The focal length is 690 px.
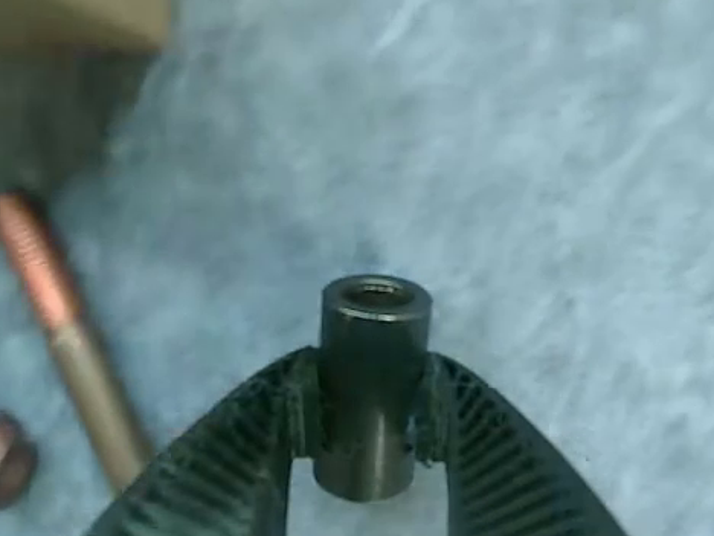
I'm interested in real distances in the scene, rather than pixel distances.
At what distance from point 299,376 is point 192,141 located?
0.05 metres

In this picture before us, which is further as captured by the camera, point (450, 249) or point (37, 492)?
point (37, 492)

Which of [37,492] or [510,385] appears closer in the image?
[510,385]

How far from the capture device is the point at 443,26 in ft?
0.40

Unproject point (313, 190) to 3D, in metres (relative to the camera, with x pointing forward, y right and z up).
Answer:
(0.131, -0.008, 0.015)

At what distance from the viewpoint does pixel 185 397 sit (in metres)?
0.14

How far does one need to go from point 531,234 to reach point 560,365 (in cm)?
2.5

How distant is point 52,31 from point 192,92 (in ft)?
0.08

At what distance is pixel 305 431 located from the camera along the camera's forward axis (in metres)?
0.11

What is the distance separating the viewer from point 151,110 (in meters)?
0.14

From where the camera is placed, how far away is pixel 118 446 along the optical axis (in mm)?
138

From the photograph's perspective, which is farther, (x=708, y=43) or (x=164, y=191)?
(x=164, y=191)

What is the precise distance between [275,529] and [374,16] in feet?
0.29

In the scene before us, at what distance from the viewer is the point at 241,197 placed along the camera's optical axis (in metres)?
0.13

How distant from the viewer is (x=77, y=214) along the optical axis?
5.57 inches

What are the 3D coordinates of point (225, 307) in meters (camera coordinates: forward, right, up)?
(0.138, -0.026, -0.008)

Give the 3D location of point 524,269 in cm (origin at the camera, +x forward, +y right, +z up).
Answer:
(12.6, 3.1, 0.0)

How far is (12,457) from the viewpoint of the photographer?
0.14 m

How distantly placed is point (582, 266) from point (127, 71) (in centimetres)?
9.4

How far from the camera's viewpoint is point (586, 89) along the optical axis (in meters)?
0.12

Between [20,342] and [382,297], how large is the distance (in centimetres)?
8.1
